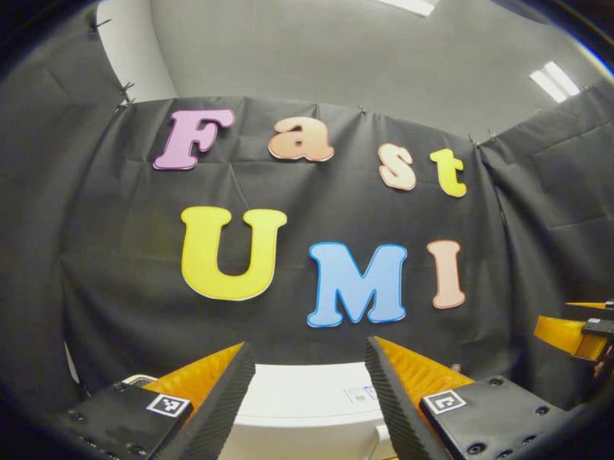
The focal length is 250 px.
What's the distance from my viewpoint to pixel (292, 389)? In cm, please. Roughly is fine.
About 40 cm.
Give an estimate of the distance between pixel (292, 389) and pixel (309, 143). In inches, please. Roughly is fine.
About 37 in.
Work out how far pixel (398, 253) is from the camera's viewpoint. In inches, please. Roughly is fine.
About 33 in.
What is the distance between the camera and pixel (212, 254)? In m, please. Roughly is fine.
About 0.71 m.
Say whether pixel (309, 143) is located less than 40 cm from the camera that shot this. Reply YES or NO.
NO.
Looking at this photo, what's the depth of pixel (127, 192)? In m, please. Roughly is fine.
About 0.69 m.
